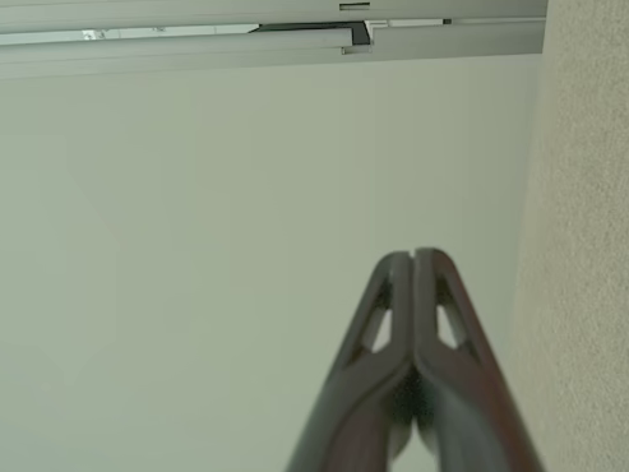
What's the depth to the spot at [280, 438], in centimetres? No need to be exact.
111 cm
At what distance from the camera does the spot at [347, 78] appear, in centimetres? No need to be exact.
76 cm
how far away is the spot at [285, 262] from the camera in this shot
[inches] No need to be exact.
36 in
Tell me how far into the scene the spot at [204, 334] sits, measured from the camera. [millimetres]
988 mm
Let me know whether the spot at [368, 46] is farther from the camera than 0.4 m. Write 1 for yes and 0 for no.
1
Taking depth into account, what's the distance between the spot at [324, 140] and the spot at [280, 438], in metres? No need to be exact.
0.56 m
